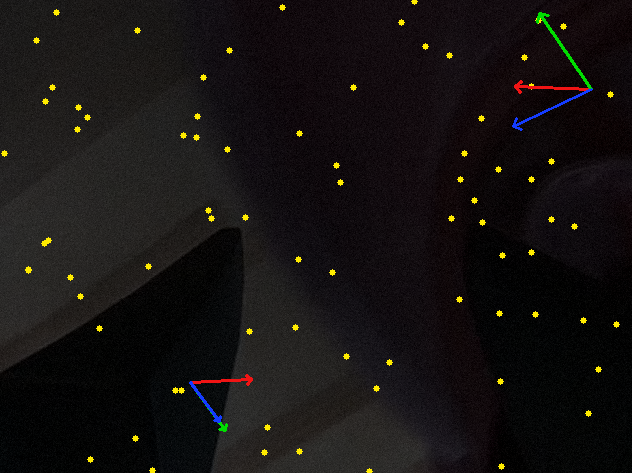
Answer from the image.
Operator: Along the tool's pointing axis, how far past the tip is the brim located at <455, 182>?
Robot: around 5.2 cm
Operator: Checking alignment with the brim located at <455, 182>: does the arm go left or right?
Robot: right
